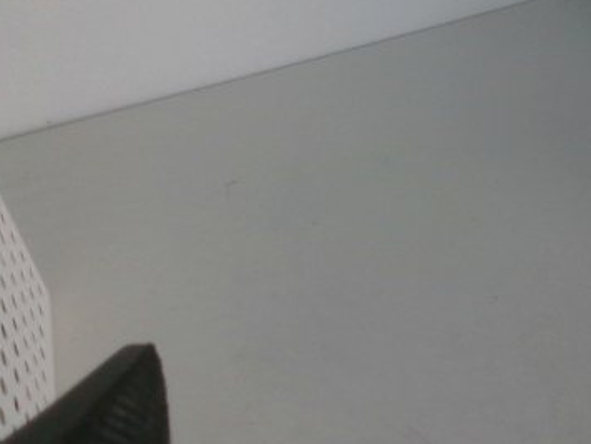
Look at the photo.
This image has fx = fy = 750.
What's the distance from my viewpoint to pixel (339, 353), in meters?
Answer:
About 0.451 meters from the camera.
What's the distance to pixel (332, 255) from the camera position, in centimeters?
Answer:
That's 50.2 centimeters.
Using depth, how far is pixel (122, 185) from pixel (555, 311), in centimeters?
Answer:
I get 32.7 centimeters.
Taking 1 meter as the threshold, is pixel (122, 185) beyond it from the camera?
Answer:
No.
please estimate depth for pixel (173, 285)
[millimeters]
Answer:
The camera is 508 millimeters from pixel (173, 285).
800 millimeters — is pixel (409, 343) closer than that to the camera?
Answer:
Yes.
